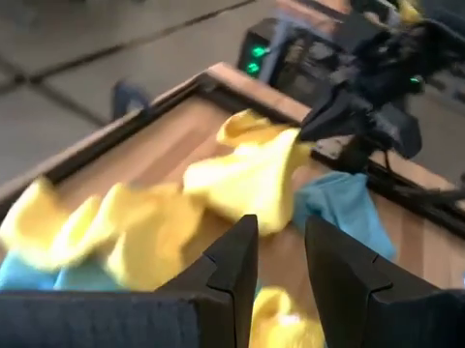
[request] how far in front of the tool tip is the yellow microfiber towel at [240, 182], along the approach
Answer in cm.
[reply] 26.5
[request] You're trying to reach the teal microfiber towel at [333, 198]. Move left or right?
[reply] right
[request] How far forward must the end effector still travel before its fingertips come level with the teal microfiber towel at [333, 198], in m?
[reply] 0.387
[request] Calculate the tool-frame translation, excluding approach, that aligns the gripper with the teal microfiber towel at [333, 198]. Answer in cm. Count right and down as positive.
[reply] 11.7, 15.9
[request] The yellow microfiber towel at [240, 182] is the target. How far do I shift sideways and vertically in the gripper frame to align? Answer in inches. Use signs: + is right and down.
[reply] -1.2, 3.3
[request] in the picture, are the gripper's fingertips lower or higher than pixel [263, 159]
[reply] lower
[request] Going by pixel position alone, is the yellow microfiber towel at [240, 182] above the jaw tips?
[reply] yes
